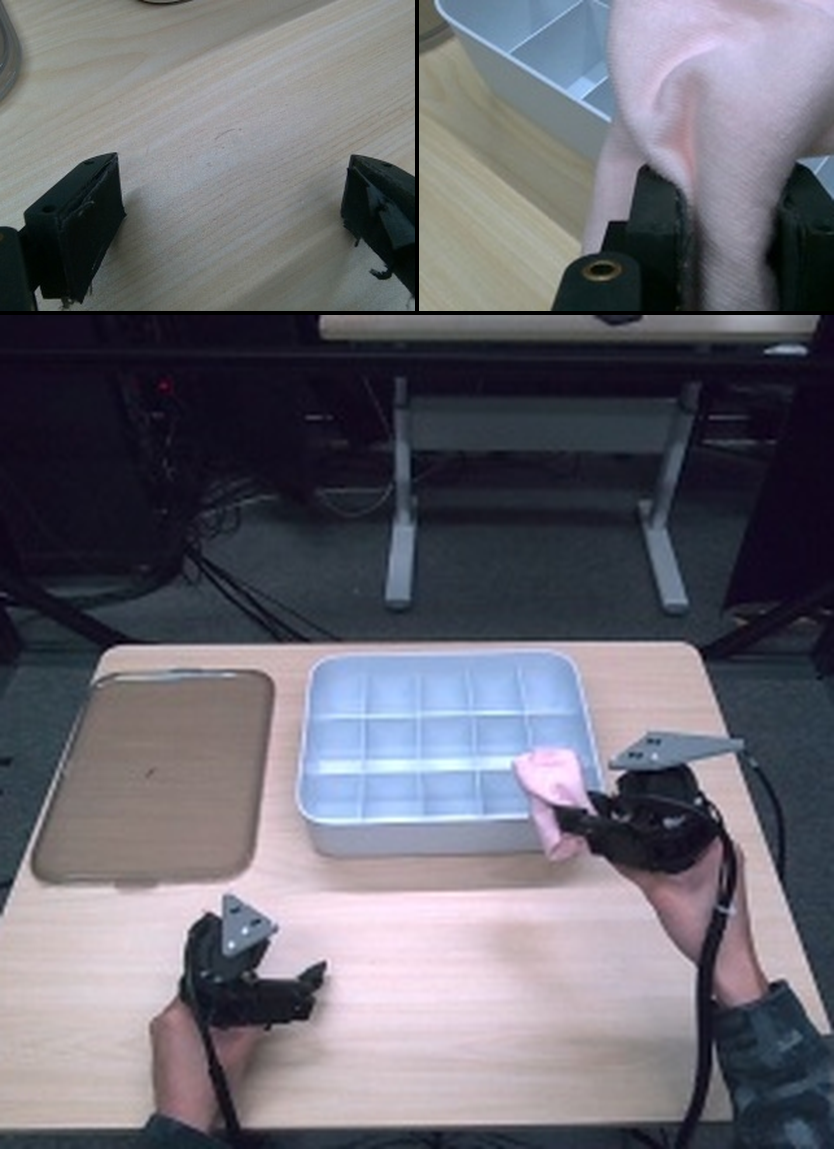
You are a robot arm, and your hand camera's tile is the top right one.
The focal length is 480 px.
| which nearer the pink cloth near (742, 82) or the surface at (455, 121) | the pink cloth near (742, 82) |
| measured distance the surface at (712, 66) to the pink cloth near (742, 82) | 6 millimeters |
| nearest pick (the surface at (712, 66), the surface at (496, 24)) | the surface at (712, 66) |
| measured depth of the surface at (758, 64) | 79 millimeters |
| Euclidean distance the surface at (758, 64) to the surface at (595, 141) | 181 millimeters |
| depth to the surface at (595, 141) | 256 millimeters |
